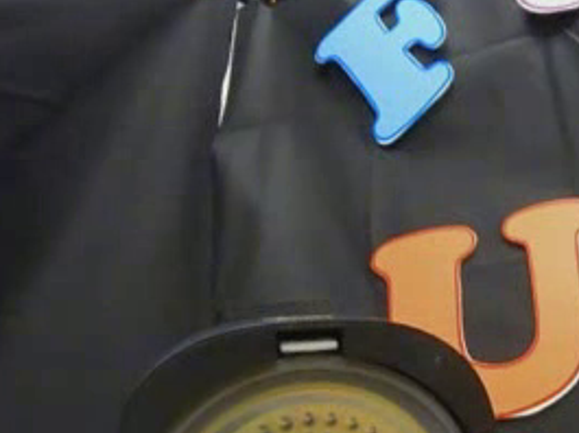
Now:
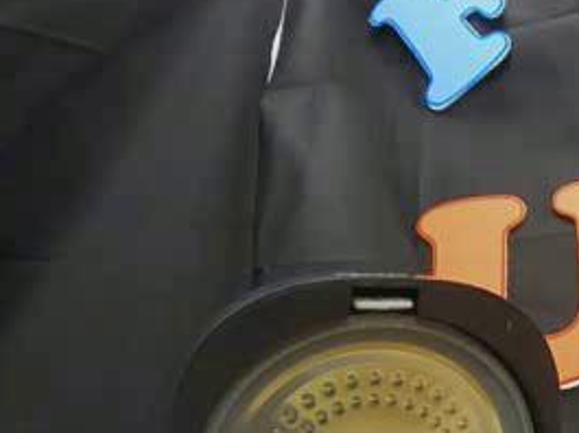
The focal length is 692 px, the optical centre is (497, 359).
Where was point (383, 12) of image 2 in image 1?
[328, 48]
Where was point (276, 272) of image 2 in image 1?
[228, 316]
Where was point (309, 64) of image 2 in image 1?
[258, 104]
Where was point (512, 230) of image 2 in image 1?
[464, 261]
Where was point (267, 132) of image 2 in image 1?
[220, 175]
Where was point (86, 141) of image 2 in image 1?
[43, 191]
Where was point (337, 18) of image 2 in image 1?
[284, 56]
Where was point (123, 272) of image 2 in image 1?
[87, 320]
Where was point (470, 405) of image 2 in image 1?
out of view
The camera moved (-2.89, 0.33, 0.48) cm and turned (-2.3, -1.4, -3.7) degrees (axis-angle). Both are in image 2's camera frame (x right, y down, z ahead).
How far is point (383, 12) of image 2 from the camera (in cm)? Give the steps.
Match in image 1: (328, 48)
Lens distortion: too large to triangulate
Depth by eye: about 94.5 cm
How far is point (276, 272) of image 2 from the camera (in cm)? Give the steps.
Match in image 1: (228, 316)
Lens distortion: too large to triangulate
Depth by eye: about 91.2 cm
